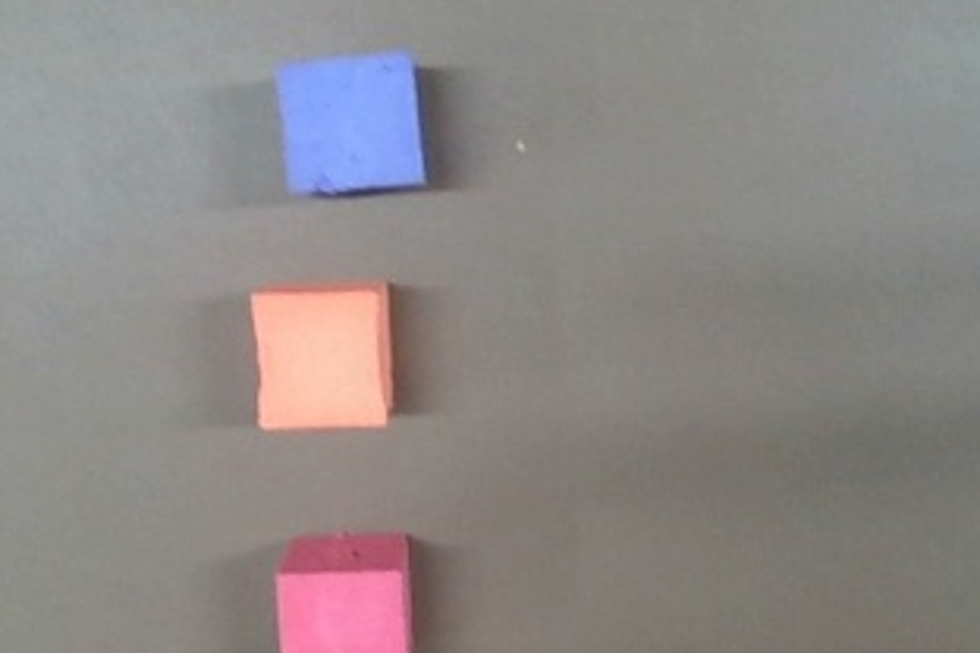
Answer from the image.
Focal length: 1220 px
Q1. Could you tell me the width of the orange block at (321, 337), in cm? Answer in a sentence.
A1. To fit around the orange block at (321, 337), the fingers should spread 6.0 cm.

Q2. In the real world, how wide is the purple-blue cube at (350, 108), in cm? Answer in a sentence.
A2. Width-wise, the purple-blue cube at (350, 108) comes in at 6.1 cm.

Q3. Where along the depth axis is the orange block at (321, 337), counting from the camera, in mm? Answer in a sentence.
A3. The depth of the orange block at (321, 337) is 558 mm.

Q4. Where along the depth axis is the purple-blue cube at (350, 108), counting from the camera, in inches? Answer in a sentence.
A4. The z-distance from the camera to the purple-blue cube at (350, 108) is 21.5 in.

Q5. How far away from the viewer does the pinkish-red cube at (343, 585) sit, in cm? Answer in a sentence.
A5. The pinkish-red cube at (343, 585) is at a depth of 57.1 cm.

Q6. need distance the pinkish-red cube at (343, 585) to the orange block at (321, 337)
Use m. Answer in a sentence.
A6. The 3D distance between the pinkish-red cube at (343, 585) and the orange block at (321, 337) comes to 0.117 m.

